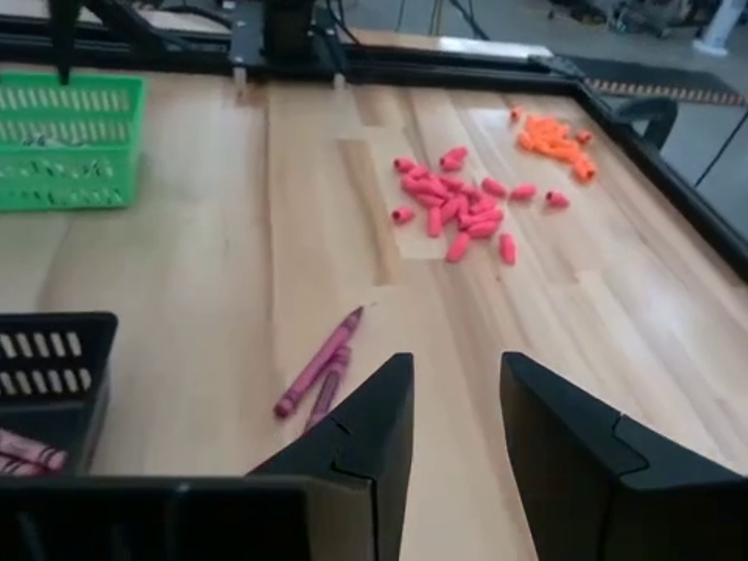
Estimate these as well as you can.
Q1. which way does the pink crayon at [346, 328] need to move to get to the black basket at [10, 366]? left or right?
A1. left

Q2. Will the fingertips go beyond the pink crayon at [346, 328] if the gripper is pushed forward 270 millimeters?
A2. yes

